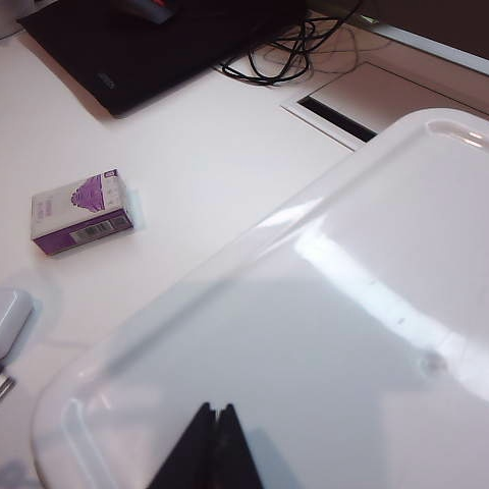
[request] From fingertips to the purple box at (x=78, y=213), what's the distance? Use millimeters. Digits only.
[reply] 316
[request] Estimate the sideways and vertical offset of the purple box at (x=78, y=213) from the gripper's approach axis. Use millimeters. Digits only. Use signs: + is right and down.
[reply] [-144, 93]
